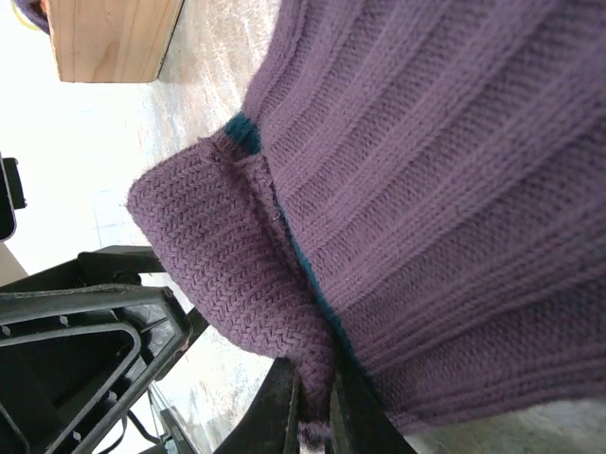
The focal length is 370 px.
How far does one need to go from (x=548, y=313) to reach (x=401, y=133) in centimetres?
3.7

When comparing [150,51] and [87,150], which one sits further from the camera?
[87,150]

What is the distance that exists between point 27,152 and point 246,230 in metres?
0.727

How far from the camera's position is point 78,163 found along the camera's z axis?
0.667 metres

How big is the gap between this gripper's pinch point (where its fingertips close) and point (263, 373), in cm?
7.3

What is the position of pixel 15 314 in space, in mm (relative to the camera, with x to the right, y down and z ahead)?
(-79, 24, 100)

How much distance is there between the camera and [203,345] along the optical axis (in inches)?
9.65

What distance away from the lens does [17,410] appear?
0.357ft

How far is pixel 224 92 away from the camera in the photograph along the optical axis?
0.454 feet

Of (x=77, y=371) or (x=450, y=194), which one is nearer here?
(x=450, y=194)

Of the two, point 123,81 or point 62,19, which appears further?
point 123,81

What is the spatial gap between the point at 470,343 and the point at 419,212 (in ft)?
0.082

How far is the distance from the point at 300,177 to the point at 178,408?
0.405 metres

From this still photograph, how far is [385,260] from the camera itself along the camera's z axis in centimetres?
7.3

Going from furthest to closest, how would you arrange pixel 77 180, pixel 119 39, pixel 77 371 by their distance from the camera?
pixel 77 180
pixel 119 39
pixel 77 371

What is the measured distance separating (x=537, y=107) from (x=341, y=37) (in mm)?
38

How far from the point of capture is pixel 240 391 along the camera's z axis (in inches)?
7.60

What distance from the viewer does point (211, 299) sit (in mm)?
90

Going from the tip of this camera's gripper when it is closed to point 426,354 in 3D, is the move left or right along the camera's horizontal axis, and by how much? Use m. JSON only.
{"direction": "right", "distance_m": 0.021}

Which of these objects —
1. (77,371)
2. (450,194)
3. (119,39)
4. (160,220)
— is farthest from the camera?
(119,39)

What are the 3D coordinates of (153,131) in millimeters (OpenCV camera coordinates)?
(-103, -65, 250)

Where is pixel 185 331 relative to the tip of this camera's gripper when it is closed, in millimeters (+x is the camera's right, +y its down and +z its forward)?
(-36, -6, 7)

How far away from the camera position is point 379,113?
6.8 cm

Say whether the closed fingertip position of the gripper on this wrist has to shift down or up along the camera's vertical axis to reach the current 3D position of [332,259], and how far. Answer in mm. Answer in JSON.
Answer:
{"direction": "up", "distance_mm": 27}

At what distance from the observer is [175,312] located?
102 millimetres

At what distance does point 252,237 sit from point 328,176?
0.025m

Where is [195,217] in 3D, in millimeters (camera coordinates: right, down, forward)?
(-27, -3, 90)
